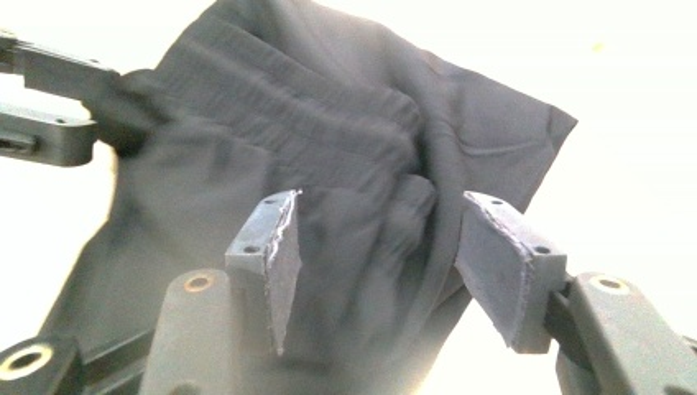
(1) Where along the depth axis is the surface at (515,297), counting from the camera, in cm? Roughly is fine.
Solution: 7 cm from the camera.
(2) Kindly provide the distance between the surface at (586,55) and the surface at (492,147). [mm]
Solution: approx 112 mm
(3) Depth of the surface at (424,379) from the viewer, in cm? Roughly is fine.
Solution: Estimated at 15 cm.
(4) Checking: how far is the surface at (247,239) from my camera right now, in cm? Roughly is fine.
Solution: 8 cm from the camera.
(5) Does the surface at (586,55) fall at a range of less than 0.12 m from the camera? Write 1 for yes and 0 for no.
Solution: 0
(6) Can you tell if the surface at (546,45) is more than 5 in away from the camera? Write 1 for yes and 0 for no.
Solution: 1
